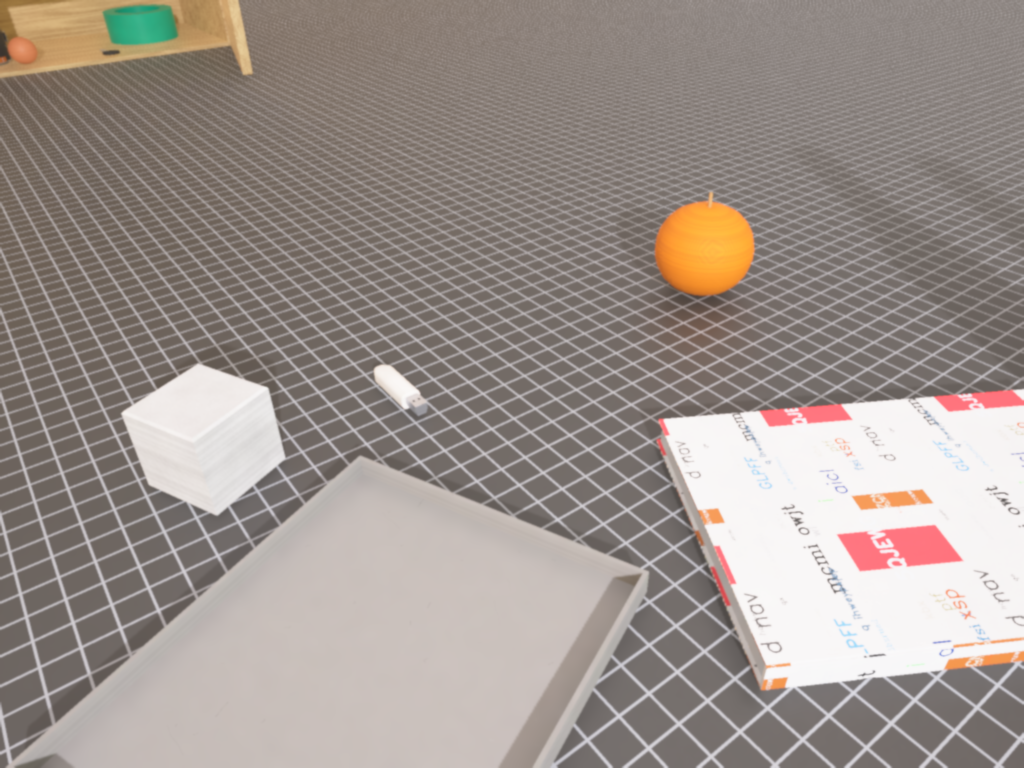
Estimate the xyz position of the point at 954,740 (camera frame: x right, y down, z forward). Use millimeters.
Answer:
(162, 130, 279)

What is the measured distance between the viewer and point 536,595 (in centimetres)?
33.4

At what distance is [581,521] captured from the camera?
37.5cm

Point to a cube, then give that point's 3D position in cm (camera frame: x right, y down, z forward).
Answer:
(205, 437), at (-14.5, 2.5, 36.0)

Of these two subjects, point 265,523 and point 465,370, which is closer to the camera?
point 265,523

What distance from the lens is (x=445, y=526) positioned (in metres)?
0.369

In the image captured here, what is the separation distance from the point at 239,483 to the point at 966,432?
0.379 metres

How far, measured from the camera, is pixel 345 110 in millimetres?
992

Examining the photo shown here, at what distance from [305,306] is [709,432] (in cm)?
31.0

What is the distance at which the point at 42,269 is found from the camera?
61.9 cm

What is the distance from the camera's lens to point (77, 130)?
0.941 meters

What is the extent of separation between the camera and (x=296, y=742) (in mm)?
280

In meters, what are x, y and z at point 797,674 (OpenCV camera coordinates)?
(0.110, 0.112, 0.294)

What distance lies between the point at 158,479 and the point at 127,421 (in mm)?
36

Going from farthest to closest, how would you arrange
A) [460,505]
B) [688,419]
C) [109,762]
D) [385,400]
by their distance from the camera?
1. [385,400]
2. [688,419]
3. [460,505]
4. [109,762]

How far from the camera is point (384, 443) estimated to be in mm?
427

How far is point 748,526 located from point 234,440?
250 mm

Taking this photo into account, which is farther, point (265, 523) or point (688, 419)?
point (688, 419)
